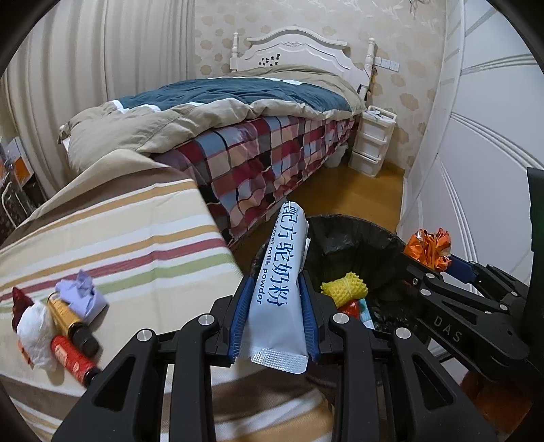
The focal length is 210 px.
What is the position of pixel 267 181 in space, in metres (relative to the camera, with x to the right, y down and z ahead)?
(-0.020, -0.162, 0.713)

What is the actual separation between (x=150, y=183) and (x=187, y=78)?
2346 mm

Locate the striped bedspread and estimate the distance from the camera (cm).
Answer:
[129,238], 18.1 cm

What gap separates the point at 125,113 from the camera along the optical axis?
42.7 cm

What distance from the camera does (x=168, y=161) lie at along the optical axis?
0.366 m

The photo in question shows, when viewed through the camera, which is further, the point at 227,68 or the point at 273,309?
the point at 227,68

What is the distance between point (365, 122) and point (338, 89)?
0.358m

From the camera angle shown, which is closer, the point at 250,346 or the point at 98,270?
the point at 250,346

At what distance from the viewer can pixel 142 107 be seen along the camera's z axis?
1.503ft

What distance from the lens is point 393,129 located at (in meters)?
1.451

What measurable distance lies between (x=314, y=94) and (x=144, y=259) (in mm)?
1099

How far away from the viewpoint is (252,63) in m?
1.792

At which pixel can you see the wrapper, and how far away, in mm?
(430,247), 138 mm

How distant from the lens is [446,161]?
61.1cm

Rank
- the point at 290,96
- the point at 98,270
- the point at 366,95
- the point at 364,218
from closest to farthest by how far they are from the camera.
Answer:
the point at 98,270 < the point at 290,96 < the point at 364,218 < the point at 366,95

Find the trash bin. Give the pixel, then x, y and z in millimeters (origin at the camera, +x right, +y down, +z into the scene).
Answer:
(357, 238), at (145, 17, 340)

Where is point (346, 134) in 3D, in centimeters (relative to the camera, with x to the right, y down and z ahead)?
(55.7, -71.9, 140.8)

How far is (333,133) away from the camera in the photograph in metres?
1.146

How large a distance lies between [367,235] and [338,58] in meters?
1.928

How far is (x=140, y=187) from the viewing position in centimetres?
24.1

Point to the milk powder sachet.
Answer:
(279, 292)
